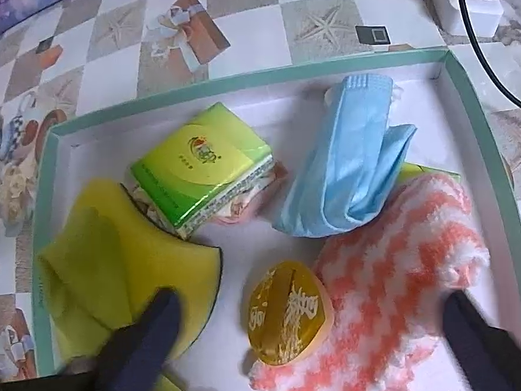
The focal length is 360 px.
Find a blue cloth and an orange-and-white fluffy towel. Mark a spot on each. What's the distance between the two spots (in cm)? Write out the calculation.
Blue cloth: pixel (342, 186), depth: about 15.5 cm
Orange-and-white fluffy towel: pixel (384, 274), depth: about 14.2 cm
Gap in the image plane: about 3.9 cm
Depth gap = 15.5 - 14.2 = 1.3 cm
Straight-line distance = sqrt(gap in the image plane^2 + depth gap^2) = sqrt(3.9^2 + 1.3^2) = 4.1 cm
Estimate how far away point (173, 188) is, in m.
0.17
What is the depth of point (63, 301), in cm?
14.2
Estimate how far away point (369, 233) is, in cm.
15.8
